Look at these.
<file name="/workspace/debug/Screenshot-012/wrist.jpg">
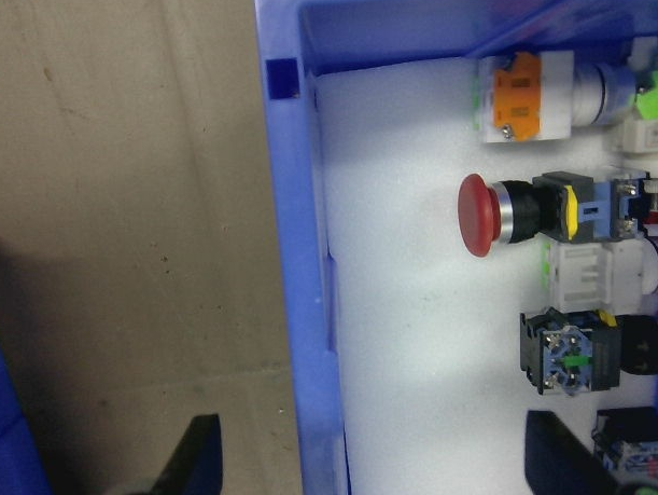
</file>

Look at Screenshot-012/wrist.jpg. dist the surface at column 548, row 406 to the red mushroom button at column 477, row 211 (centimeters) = 13.7
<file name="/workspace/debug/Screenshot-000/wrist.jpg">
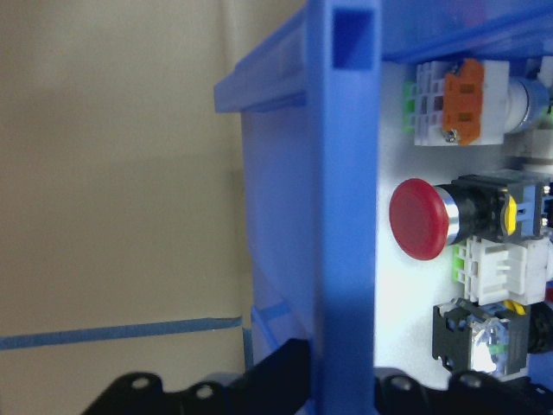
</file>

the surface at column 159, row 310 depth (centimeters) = 30.0
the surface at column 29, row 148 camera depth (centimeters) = 27.2
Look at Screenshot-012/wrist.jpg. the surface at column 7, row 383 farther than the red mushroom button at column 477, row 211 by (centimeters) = 7.3
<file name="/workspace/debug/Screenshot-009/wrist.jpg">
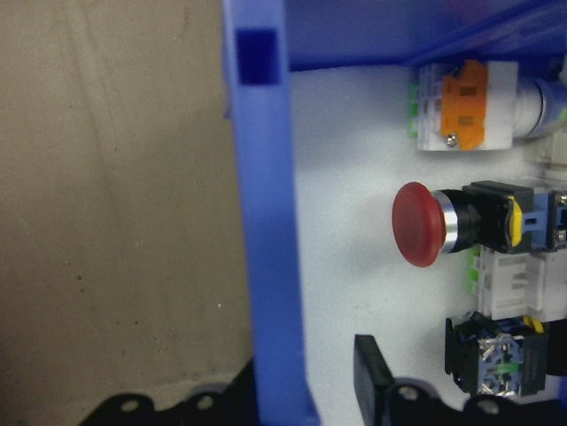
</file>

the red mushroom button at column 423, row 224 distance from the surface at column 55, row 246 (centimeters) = 20.0
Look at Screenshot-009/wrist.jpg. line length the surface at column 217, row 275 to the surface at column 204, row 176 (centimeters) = 5.8
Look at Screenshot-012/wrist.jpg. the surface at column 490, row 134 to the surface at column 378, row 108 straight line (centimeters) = 5.7
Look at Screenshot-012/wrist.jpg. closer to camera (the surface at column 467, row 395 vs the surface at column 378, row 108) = surface at column 378, row 108
